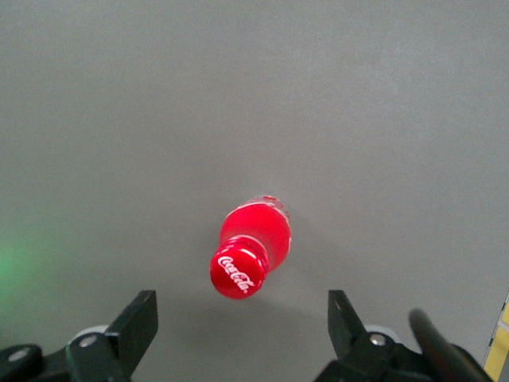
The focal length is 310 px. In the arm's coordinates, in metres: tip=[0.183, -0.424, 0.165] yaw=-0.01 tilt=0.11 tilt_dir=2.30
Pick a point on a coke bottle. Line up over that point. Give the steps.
Coke bottle: pixel (248, 255)
Spot straight below the gripper: (262, 233)
Gap right in the image ≈ 0.008 m (measured in the arm's xy plane; from this camera angle, the point appears left of the landing spot)
Gap up in the image ≈ 0.027 m (measured in the arm's xy plane; from this camera angle, the point appears below the landing spot)
Image right, in the arm's axes = (cos(yaw), sin(yaw)) = (cos(-0.01), sin(-0.01)) = (1.000, -0.010)
Image up, in the arm's axes = (-sin(yaw), cos(yaw)) = (0.010, 1.000)
Move = gap right × image right + gap up × image up = 0.008 × (1.000, -0.010) + 0.027 × (0.010, 1.000) = (0.008, 0.027) m
Goal = tip + move = (0.183, -0.424) + (0.008, 0.027) = (0.191, -0.397) m
Distance to move = √(0.008² + 0.027²) = 0.028 m
Lined up already (within 0.02 m)? 0.028 ≥ 0.02, so no
